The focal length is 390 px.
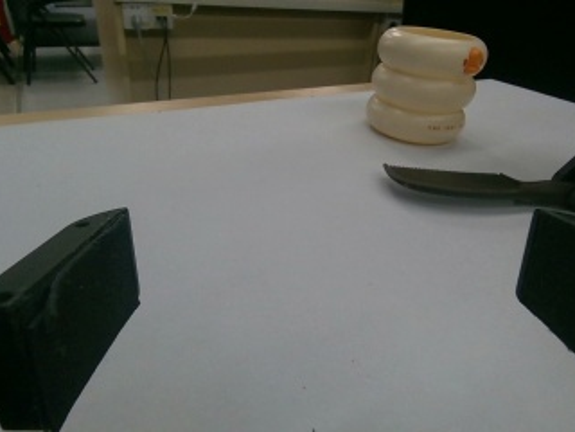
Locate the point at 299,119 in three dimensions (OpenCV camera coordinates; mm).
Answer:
(13, -107, 434)

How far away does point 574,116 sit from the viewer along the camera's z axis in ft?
1.730

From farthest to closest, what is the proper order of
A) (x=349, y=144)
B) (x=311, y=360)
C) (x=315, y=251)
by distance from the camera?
(x=349, y=144) → (x=315, y=251) → (x=311, y=360)

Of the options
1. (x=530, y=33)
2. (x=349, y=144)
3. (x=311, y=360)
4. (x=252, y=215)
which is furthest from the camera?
(x=530, y=33)

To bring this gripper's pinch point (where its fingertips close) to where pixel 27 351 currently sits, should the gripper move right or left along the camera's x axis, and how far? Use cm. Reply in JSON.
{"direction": "left", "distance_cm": 4.8}

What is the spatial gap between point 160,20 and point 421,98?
1332 mm

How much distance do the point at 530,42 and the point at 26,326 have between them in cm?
154.5

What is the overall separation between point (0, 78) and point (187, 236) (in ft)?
11.337

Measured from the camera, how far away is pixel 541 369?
0.173 metres

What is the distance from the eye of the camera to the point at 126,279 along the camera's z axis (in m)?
0.087

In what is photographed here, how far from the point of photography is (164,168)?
310 mm

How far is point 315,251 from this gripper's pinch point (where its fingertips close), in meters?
0.124

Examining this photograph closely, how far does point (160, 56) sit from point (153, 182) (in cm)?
136.5

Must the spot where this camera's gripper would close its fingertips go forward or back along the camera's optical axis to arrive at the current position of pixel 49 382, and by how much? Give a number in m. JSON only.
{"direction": "back", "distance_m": 0.051}

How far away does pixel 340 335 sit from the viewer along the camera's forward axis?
7.10 inches

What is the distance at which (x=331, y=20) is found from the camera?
1.729m

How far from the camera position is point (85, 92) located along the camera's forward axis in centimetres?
265.9

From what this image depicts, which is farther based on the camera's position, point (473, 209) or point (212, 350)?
point (473, 209)

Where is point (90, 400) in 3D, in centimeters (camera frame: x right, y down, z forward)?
(-7.3, 6.9, 14.4)

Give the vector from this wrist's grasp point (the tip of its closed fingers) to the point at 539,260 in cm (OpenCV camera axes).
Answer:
(4.9, 0.8, -2.2)

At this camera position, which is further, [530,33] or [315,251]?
[530,33]

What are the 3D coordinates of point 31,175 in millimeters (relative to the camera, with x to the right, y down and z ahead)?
(-188, -30, 283)

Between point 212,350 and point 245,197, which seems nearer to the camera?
point 212,350

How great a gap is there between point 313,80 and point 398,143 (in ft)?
5.082

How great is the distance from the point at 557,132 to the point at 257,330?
470 mm

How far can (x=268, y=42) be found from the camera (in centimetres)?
164.3

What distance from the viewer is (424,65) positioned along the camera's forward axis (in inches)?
13.90
